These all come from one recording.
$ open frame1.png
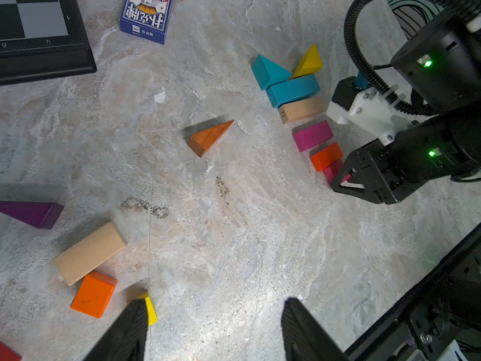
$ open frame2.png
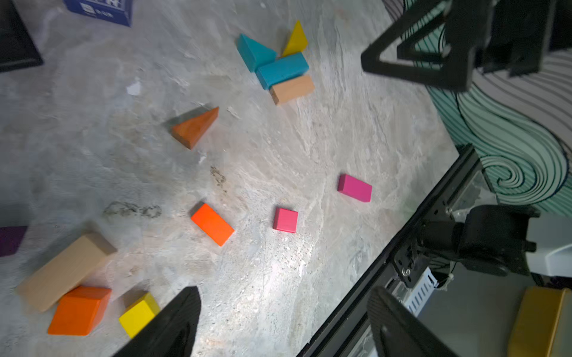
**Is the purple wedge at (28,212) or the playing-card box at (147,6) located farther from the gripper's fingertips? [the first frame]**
playing-card box

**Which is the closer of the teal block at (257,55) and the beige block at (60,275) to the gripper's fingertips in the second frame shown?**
beige block

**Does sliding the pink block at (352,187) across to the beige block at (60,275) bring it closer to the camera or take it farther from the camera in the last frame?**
closer

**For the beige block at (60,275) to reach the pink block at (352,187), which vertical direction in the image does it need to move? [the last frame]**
up

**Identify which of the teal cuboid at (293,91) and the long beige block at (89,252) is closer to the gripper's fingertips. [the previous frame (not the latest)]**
long beige block

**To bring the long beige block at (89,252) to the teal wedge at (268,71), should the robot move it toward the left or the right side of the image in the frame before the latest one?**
right

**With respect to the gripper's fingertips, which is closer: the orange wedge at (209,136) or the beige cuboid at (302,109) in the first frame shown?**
orange wedge

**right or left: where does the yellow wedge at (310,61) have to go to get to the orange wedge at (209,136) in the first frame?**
left

